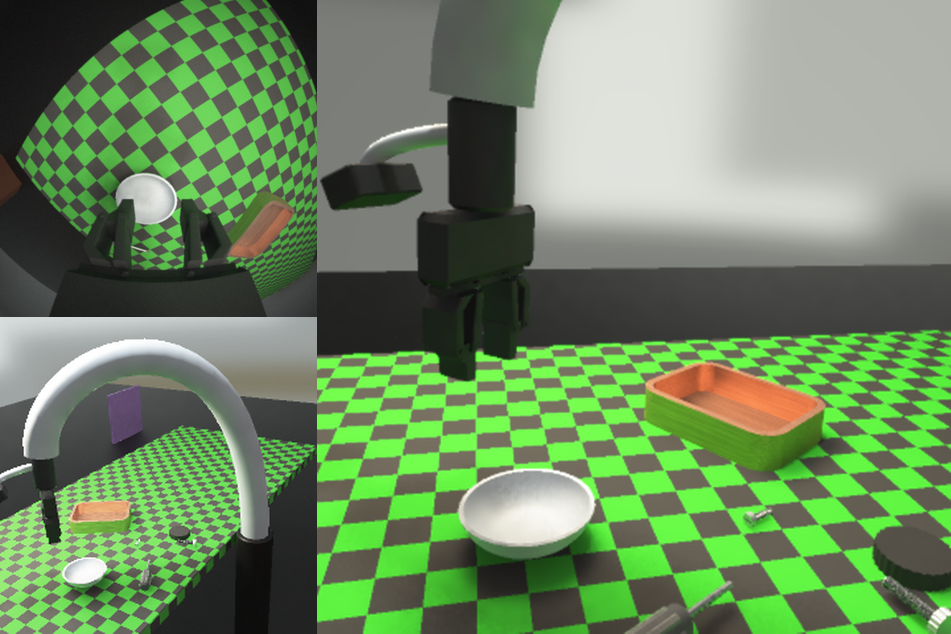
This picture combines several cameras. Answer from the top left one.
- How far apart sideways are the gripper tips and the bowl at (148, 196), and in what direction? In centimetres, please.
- 1.5 cm left to line up with the bowl at (148, 196).
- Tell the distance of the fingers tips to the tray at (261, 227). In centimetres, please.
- The fingertips are 30.7 cm from the tray at (261, 227).
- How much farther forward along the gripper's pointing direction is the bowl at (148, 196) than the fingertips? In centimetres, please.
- 11.0 cm from the fingertips.
